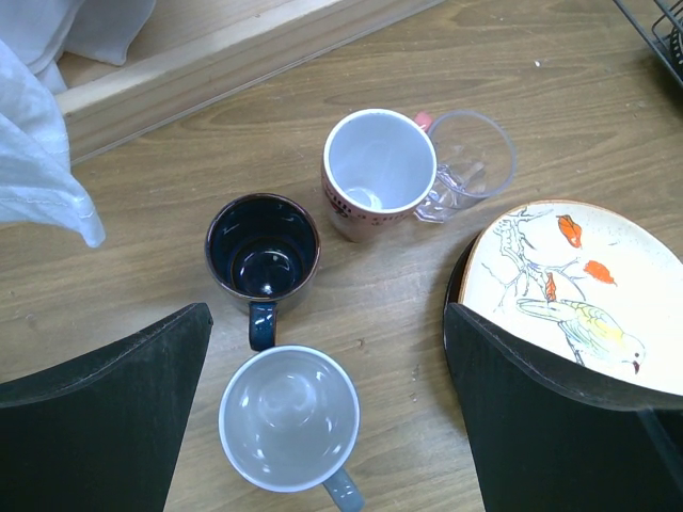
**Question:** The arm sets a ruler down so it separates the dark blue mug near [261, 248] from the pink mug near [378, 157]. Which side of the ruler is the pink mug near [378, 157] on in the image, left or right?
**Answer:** Right.

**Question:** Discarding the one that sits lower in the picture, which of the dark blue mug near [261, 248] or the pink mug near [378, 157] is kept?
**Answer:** The pink mug.

